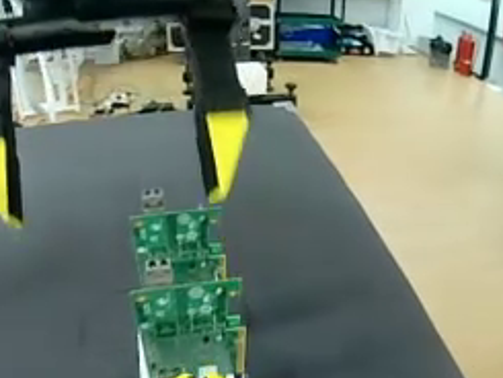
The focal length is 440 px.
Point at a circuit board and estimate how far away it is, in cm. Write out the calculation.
Location: (175, 245)
Edges: (136, 251), (220, 242)
Size in pixels = √((220 − 136)² + (251 − 242)²) = 84 px
Actual size ≈ 6.3 cm
Depth = focal length × actual size / size in pixels = 440 × 6.3 / 84 = 33.0 cm
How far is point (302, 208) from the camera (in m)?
0.563
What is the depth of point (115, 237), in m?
0.528
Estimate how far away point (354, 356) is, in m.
0.370
